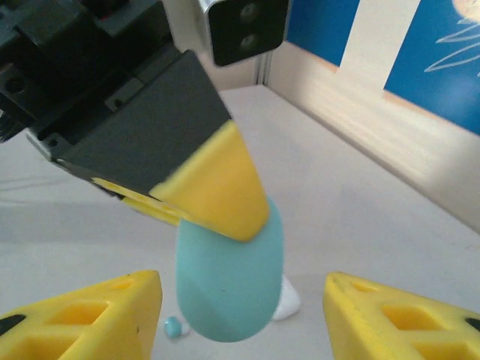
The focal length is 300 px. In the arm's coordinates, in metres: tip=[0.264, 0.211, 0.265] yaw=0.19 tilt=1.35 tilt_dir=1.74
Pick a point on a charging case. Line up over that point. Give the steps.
Charging case: pixel (229, 288)
Going straight down, the gripper lands at: (238, 306)
Offset right in the image ≈ -0.003 m
Offset up in the image ≈ 0.005 m
Image right, in the arm's axes = (cos(yaw), sin(yaw)) = (cos(0.19), sin(0.19)) = (0.982, 0.189)
Image up, in the arm's axes = (-sin(yaw), cos(yaw)) = (-0.189, 0.982)
Move = offset right * image right + offset up * image up = -0.003 * (0.982, 0.189) + 0.005 * (-0.189, 0.982) = (-0.004, 0.004) m
Target = tip + move = (0.264, 0.211) + (-0.004, 0.004) = (0.260, 0.215) m
Length of the move = sqrt((-0.004)^2 + 0.004^2) = 0.006 m
Lined up already (within 0.02 m)? 0.006 < 0.02, so yes
